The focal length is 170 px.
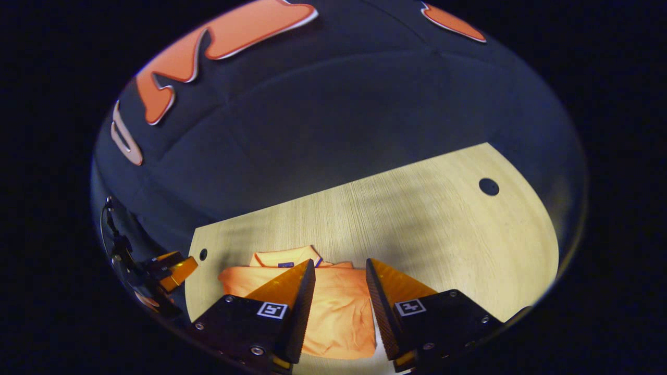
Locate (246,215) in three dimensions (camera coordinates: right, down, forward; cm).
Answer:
(-24.9, 7.5, 42.9)

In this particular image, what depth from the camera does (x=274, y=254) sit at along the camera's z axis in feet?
1.005

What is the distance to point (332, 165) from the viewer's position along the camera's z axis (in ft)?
1.057

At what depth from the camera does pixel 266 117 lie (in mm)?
212

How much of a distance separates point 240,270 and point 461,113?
590 mm

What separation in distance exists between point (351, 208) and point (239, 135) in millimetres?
261

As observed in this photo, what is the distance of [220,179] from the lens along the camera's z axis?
12.09 inches

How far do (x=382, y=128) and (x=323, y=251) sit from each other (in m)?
0.268

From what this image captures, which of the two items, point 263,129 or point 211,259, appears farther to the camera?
point 211,259

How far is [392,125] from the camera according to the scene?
0.252 m

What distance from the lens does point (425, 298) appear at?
63mm

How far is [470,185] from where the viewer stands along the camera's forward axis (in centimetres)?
26.5

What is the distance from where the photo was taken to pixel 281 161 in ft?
0.964

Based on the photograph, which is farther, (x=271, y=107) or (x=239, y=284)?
(x=239, y=284)

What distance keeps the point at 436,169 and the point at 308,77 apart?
1.063 feet

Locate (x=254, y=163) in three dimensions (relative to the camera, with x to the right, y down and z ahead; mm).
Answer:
(-150, -62, 288)

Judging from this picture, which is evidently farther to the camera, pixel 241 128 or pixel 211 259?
pixel 211 259

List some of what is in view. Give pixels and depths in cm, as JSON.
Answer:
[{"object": "blue-trimmed collar", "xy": [286, 258], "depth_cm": 29.3}, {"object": "orange shirt", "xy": [333, 307], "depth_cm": 20.3}, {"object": "pale wood-grain table", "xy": [443, 234], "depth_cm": 23.2}]
